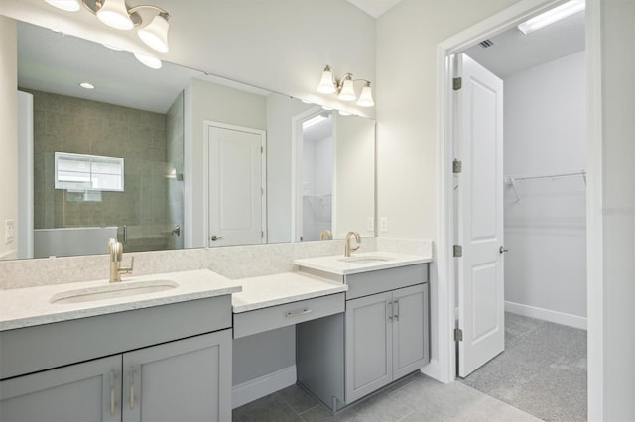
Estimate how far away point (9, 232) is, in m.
1.278
